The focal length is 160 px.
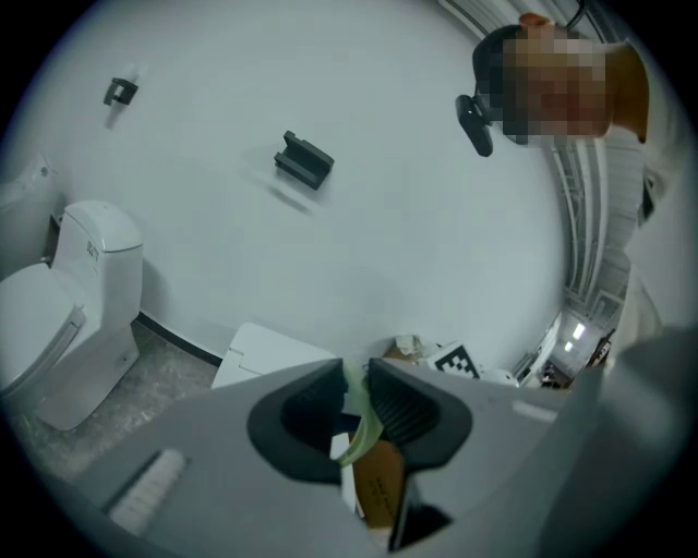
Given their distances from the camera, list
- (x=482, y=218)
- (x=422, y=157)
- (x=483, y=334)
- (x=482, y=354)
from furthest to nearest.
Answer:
1. (x=482, y=354)
2. (x=483, y=334)
3. (x=482, y=218)
4. (x=422, y=157)

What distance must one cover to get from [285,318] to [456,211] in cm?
93.1

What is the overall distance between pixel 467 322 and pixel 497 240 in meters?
0.571

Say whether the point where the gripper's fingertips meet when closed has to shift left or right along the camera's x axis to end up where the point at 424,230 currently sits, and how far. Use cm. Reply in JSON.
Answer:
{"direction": "right", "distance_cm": 30.9}

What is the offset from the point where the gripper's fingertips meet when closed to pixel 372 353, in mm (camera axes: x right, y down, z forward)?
(105, 369, 765)

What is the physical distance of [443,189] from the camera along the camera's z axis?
61.5 cm

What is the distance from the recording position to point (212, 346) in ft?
2.153

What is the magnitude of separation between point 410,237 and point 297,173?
50.3 centimetres

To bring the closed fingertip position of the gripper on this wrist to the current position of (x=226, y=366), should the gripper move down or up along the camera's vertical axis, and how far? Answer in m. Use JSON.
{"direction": "down", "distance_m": 0.192}

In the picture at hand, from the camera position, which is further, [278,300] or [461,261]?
[461,261]

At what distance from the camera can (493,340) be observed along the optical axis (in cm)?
122.1

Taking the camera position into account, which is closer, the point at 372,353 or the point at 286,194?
the point at 286,194

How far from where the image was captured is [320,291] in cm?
67.2

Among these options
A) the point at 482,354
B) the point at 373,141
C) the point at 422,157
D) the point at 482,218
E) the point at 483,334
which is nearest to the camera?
the point at 373,141

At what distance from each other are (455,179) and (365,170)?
1.408 feet

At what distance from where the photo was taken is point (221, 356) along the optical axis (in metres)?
0.690

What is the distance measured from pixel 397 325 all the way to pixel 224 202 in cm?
94.8

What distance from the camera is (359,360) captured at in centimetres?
87.5

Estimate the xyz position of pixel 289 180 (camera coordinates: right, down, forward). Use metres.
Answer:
(-0.220, -0.346, 0.501)

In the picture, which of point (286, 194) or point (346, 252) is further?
point (346, 252)

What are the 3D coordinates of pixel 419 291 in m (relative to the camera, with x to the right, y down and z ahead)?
(0.333, 0.061, 0.780)

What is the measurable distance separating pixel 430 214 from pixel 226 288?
921 mm

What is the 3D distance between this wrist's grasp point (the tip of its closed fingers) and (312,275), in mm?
562

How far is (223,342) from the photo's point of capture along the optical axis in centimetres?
66.3

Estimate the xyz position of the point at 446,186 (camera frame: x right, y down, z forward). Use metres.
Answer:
(0.419, -0.413, 0.614)

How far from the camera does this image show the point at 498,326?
1.154 metres

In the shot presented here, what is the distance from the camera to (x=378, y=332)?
2.708 feet
